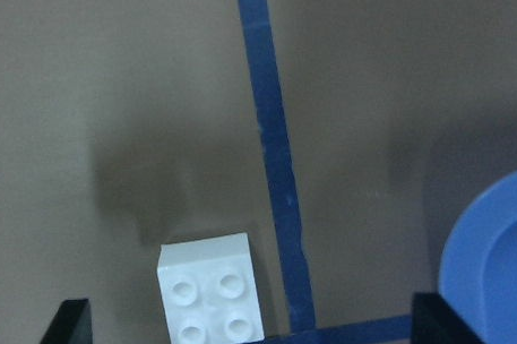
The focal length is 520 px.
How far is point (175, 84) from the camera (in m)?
0.18
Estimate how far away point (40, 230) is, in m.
0.19
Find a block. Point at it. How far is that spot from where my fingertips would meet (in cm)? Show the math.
Where the fingertips would meet: at (247, 308), depth ≈ 16.0 cm
Block: at (213, 292), depth ≈ 17.7 cm
Forward = object depth - fingertip depth = 17.7 - 16.0 = 1.7 cm
Right of the fingertips ≈ -1.0 cm
Down from the fingertips ≈ 0.1 cm
Straight-line distance = √(forward² + right² + down²) = √(1.7² + (-1.0)² + 0.1²) = 2.0 cm
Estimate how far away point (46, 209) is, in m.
0.19
